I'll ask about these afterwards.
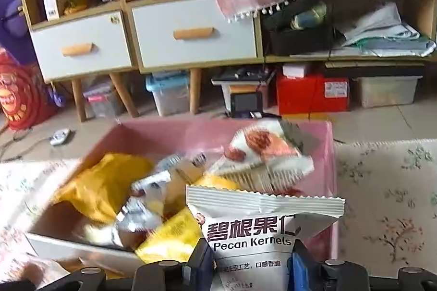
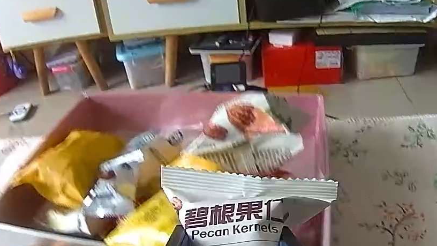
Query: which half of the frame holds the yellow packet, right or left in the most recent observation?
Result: Left
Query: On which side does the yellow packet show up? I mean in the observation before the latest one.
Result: Left
